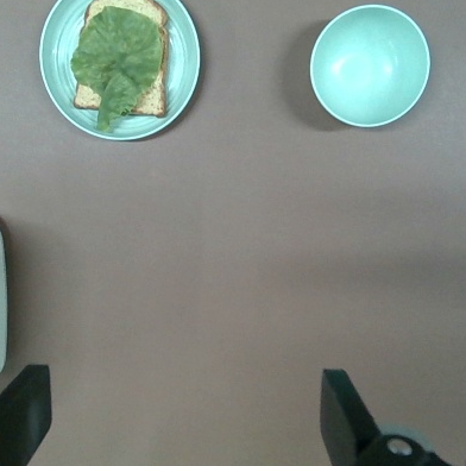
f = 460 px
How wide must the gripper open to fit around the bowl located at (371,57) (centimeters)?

13.5

